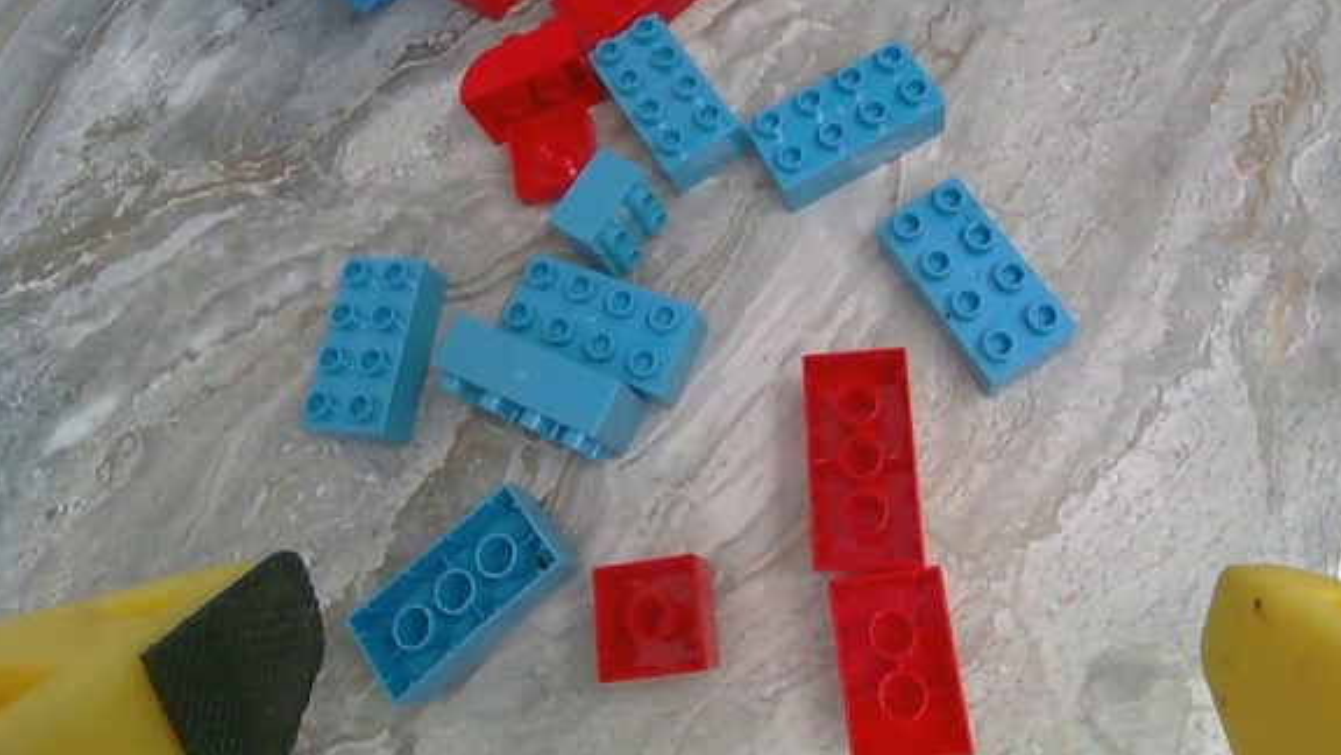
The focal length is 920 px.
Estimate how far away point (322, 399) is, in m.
0.31
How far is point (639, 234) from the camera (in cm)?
32.3
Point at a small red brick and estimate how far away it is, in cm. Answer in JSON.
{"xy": [655, 616], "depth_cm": 26.3}
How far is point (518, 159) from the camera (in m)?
0.34
